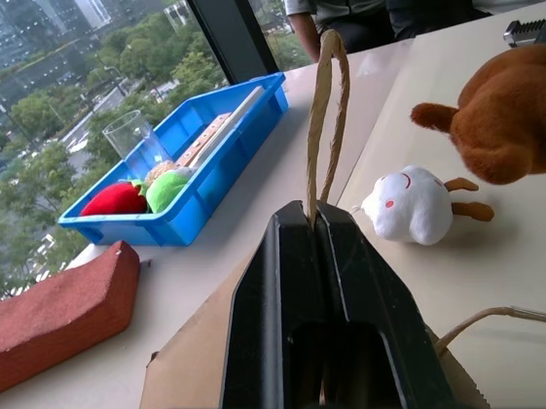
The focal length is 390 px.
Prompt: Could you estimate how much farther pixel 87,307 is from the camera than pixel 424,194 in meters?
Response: 0.097 metres.

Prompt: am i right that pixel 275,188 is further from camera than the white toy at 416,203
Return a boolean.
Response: True

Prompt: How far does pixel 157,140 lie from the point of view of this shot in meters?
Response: 0.591 metres.

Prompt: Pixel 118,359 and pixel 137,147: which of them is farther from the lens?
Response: Pixel 137,147.

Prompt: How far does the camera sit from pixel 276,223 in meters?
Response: 0.078 metres.

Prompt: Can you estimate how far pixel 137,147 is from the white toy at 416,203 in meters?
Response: 0.436 metres.

